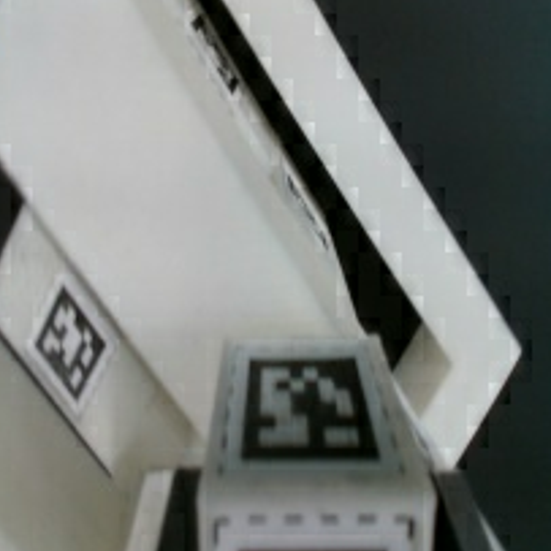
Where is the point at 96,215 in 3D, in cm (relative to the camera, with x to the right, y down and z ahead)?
(-3.6, -0.7, 8.7)

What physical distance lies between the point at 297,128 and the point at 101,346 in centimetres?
9.4

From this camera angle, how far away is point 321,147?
0.490ft

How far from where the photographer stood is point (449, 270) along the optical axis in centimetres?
15.9

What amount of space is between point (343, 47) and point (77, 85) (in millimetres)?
114

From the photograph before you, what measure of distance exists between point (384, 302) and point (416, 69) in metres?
0.057

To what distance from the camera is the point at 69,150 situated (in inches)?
3.34

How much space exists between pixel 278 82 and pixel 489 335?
0.096 metres

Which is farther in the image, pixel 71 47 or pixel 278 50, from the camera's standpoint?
pixel 278 50

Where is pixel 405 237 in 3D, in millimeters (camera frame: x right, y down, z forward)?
(47, -8, 156)

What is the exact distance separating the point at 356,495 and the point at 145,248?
0.171ft

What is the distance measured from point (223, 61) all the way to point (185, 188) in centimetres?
8.1

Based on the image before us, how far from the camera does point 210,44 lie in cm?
15.6

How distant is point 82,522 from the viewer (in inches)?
4.70

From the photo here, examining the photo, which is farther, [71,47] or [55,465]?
[55,465]

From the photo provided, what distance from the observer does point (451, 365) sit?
0.164 m

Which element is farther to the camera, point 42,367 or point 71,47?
point 42,367

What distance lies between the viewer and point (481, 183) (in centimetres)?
18.4

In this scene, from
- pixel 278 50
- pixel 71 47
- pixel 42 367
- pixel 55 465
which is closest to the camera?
pixel 71 47

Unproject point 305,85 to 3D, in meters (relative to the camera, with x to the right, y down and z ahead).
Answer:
(0.010, -0.037, 0.146)

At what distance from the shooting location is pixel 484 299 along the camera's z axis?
16.1 cm

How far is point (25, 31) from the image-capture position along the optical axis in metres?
0.081

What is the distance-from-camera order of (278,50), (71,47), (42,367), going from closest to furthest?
(71,47)
(278,50)
(42,367)
